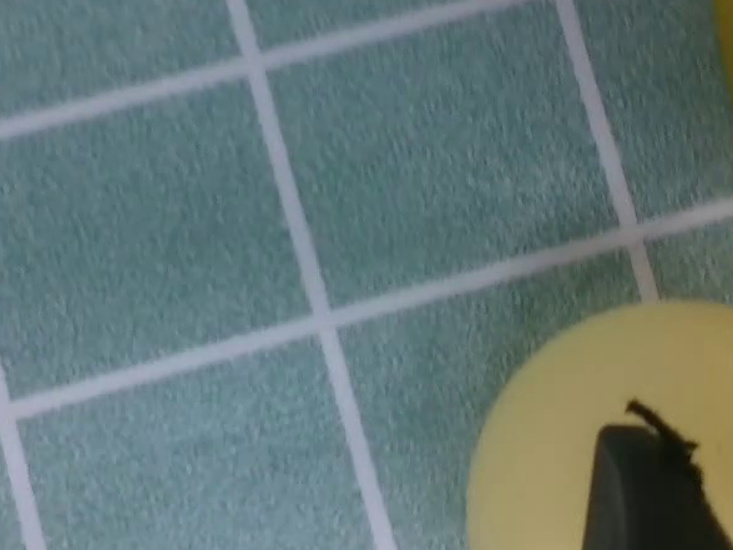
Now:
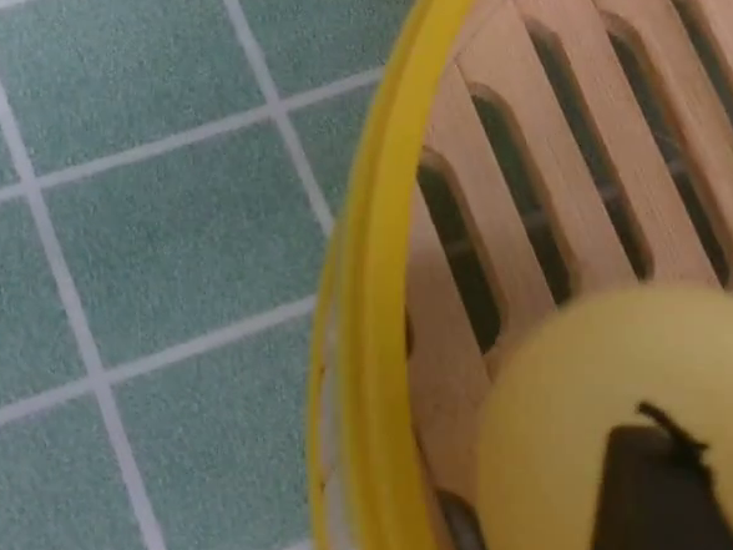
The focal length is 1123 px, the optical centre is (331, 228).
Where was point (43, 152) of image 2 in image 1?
out of view
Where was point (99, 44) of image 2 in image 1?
out of view
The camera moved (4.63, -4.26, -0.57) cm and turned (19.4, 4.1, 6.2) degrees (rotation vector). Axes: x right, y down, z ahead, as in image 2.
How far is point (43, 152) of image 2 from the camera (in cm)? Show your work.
Match in image 1: out of view, so can't triangulate
Depth by eye ~ 21.3 cm
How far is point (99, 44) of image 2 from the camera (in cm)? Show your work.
Match in image 1: out of view, so can't triangulate
Depth by eye ~ 22.3 cm
